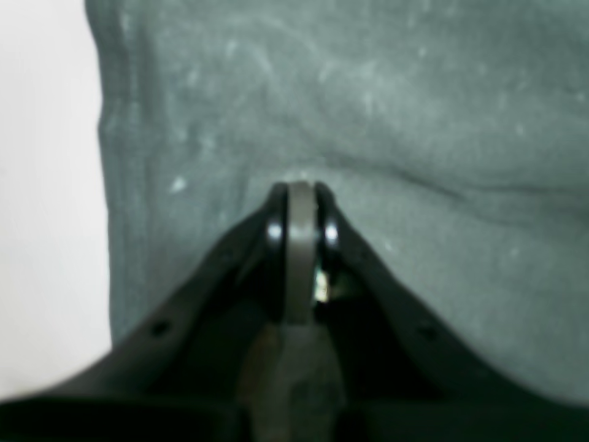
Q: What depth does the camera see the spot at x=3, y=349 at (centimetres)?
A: 13.6
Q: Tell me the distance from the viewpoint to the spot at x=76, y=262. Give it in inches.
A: 5.1
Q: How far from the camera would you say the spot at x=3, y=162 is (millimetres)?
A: 128
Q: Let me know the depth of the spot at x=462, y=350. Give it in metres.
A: 0.060
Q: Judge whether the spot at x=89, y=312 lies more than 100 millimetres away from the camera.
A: Yes.
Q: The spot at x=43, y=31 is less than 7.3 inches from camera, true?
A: Yes.
